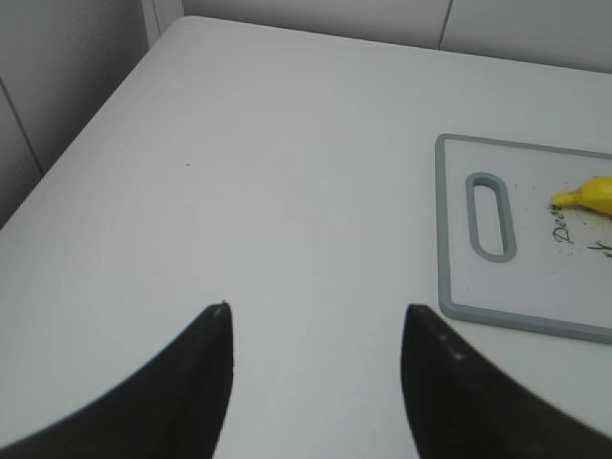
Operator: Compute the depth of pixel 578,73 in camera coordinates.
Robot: 61.8cm.
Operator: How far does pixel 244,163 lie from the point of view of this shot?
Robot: 49.5cm.
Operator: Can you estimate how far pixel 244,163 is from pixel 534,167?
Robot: 30.3cm.
